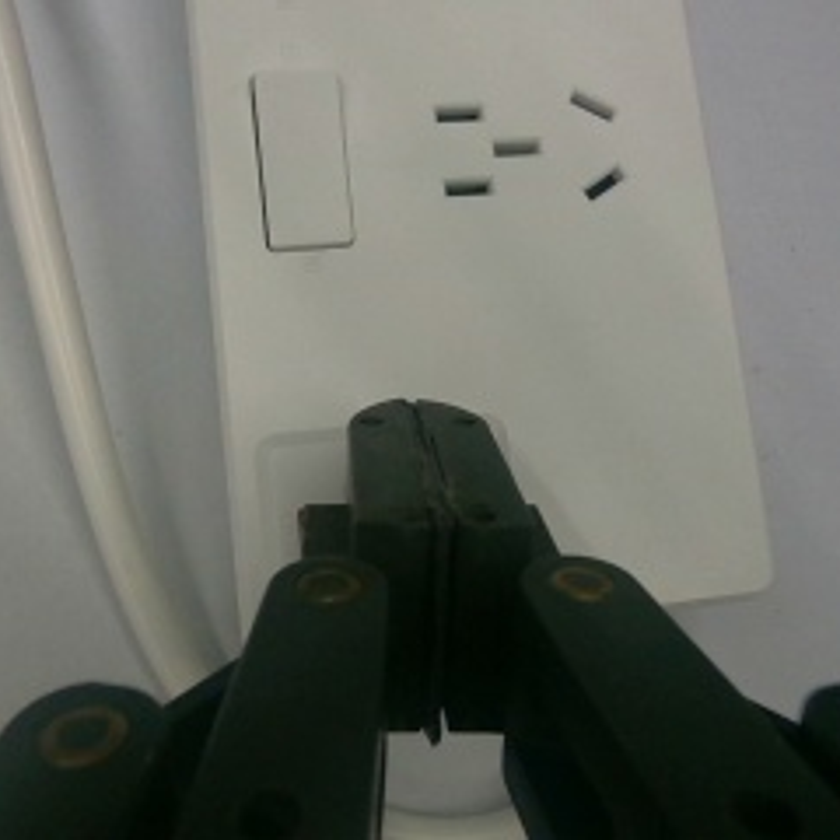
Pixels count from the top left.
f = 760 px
Estimate the distance that separates the strip at (477, 281) and the socket at (523, 148). Measure in mm. 24 millimetres.
What does the rocker switch measure lengthwise (mm)? 29 millimetres.
How far away from the viewer does the strip sit (mm)? 120 millimetres.
